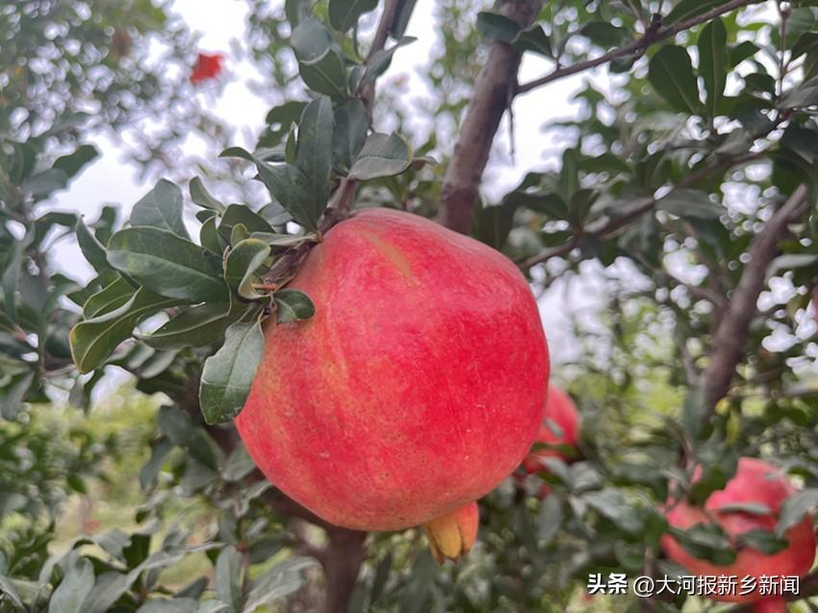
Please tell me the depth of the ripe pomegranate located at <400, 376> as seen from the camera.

30.6cm.

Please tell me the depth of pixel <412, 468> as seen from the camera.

31.3cm.

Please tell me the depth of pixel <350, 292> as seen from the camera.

31.5cm.

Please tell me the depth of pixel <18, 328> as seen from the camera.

39.2cm.

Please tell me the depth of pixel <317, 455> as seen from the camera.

31.7cm.

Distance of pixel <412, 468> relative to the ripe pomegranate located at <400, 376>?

2.8cm.

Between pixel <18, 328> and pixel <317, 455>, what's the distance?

14.4cm.

